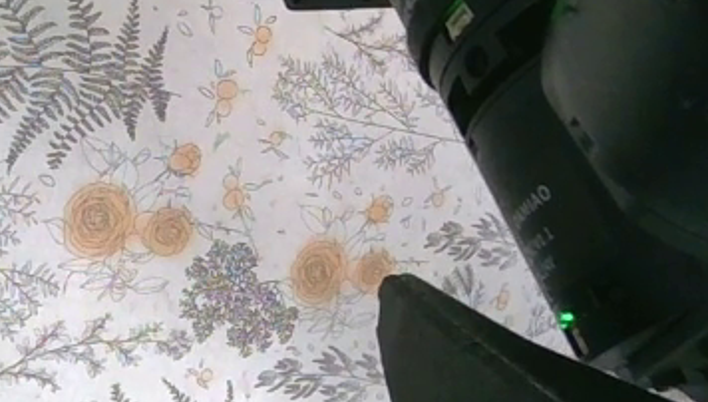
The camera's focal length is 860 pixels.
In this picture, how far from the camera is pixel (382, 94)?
0.526 m

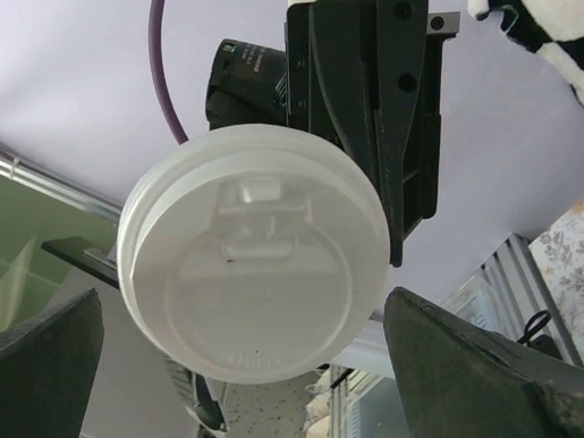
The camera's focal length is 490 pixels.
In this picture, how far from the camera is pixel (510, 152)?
0.759 m

